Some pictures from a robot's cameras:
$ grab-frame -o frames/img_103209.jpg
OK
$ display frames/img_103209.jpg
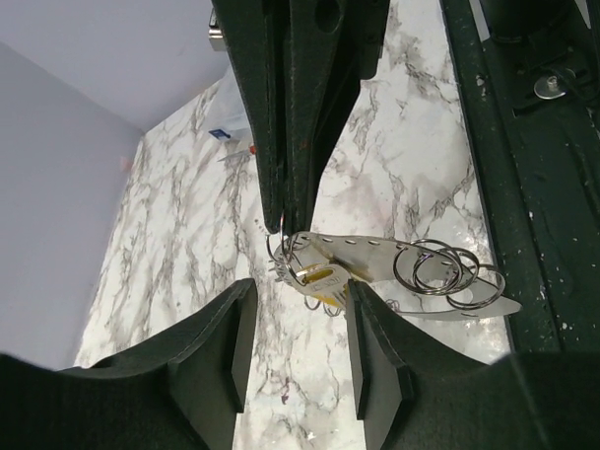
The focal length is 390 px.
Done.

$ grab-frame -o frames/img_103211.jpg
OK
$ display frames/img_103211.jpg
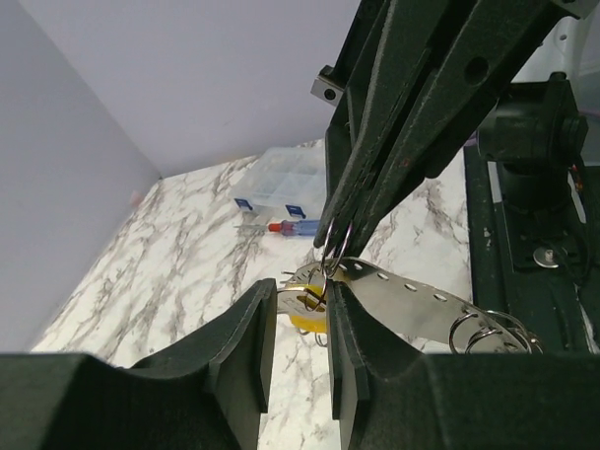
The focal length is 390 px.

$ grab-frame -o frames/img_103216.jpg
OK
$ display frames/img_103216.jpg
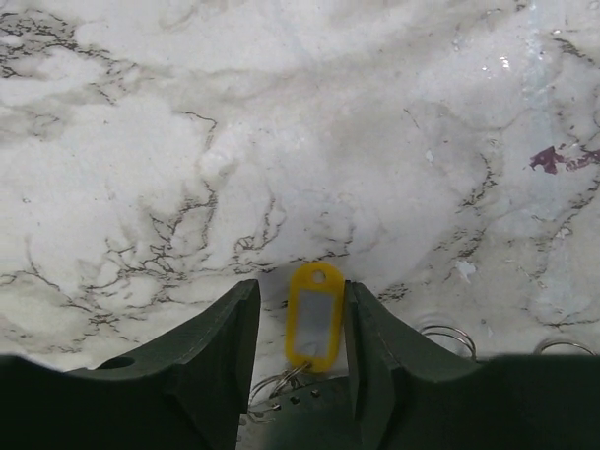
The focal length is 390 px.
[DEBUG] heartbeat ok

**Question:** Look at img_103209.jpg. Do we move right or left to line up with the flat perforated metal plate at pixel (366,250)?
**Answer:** Right

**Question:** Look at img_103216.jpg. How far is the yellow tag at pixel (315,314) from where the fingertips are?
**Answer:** 0.014 meters

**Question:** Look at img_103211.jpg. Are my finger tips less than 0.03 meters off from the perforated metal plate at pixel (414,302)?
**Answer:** Nope

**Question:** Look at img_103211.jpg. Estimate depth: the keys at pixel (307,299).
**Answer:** 0.150 meters

